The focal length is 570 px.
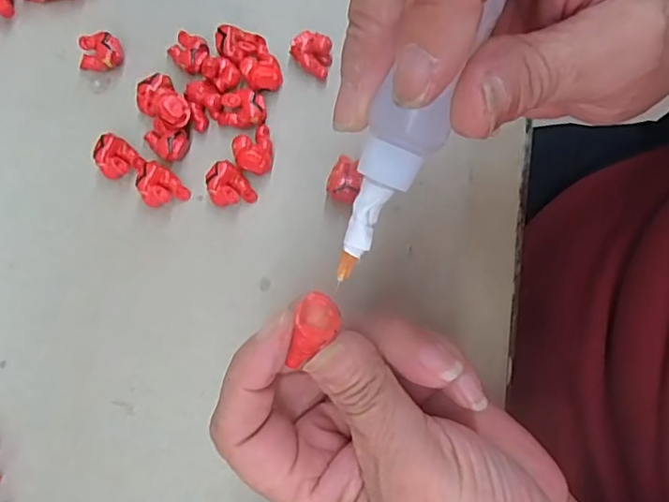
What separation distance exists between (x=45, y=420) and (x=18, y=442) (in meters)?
0.014

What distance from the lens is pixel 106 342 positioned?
25.8 centimetres

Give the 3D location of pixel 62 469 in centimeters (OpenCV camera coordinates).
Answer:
(-11.9, 9.5, 24.8)

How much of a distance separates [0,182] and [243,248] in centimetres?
12.8

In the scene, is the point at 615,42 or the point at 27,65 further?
the point at 27,65

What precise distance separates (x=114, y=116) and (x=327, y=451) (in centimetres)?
19.7

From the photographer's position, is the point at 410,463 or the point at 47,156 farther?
the point at 47,156

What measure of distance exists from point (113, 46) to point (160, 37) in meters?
0.023

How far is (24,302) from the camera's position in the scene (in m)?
0.265

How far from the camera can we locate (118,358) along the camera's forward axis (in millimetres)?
257

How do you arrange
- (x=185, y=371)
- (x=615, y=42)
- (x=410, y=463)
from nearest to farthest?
(x=615, y=42) < (x=410, y=463) < (x=185, y=371)

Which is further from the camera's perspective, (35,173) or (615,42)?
(35,173)

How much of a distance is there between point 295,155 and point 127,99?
0.296 feet

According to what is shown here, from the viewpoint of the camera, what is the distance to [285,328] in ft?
0.566

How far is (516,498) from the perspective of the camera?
178mm

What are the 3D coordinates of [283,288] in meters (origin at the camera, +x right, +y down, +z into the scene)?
(-0.024, 0.018, 0.265)

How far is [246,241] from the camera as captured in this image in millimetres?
270

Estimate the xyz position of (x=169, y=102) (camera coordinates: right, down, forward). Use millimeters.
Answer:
(-75, -67, 259)

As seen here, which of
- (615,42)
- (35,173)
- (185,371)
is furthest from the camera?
(35,173)

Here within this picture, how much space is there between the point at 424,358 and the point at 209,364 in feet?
0.366

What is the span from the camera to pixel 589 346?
10.97 inches

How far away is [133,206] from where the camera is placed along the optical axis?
10.86 inches

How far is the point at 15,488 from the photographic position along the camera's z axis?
247mm
